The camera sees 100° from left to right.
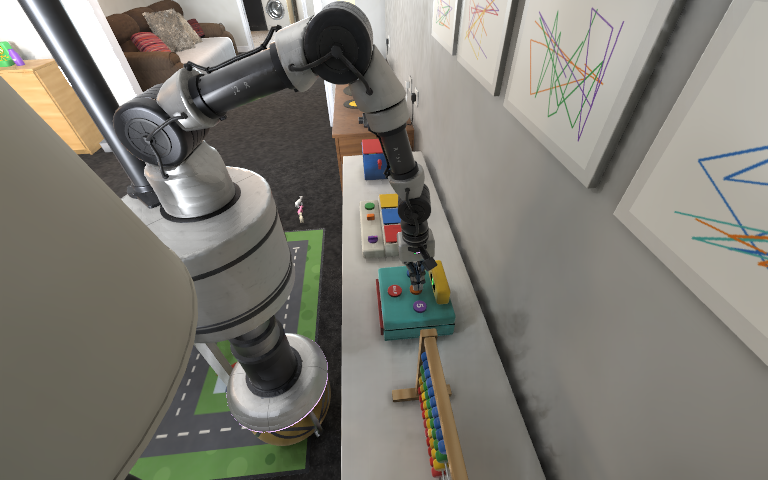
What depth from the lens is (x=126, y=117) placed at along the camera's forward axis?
526 mm

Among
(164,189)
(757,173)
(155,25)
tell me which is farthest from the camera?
(155,25)

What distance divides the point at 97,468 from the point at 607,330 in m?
0.571

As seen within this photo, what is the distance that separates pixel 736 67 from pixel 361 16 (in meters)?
0.427

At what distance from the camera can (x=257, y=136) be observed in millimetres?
3602

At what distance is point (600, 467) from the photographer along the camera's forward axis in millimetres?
515

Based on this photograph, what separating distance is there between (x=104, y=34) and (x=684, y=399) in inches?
174.72

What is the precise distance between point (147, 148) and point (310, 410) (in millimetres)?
949

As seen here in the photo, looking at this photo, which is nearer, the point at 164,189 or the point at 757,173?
the point at 757,173

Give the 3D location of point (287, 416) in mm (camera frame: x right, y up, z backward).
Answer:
(-320, -585, -1076)

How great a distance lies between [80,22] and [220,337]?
12.802 ft

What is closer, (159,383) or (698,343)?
(159,383)

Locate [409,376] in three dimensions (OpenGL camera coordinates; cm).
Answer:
(6.4, -34.2, -81.3)

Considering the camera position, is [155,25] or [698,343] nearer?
[698,343]

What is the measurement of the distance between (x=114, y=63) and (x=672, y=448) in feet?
14.726

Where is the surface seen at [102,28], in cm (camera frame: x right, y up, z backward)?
(-257.5, 193.4, -297.1)

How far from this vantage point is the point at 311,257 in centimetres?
215.6

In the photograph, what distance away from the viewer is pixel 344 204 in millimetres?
1368

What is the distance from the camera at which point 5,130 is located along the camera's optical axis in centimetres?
17.2

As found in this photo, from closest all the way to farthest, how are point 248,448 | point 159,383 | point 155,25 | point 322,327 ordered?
point 159,383 → point 248,448 → point 322,327 → point 155,25

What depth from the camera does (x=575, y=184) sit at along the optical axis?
52.1 centimetres

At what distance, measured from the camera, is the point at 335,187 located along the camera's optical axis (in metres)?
2.790

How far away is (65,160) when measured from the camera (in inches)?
8.31
